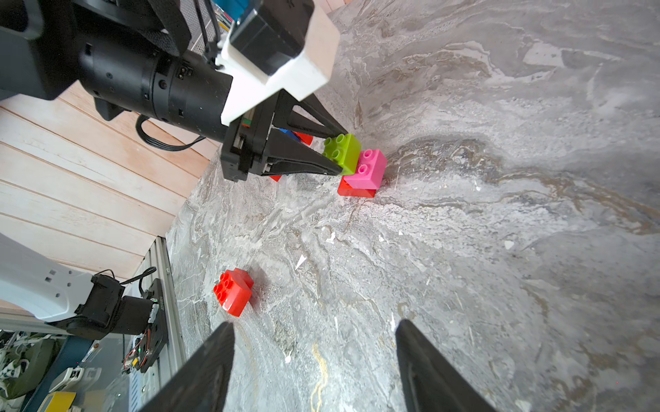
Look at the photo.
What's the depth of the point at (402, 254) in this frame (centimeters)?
It's 20.6 centimeters away.
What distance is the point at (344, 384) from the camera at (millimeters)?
Roughly 193 millimeters from the viewpoint.
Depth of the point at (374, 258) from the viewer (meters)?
Maybe 0.223 meters.
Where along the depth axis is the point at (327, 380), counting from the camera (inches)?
About 8.0 inches.
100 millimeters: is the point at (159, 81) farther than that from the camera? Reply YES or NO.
YES.
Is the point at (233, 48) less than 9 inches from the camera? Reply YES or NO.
YES.
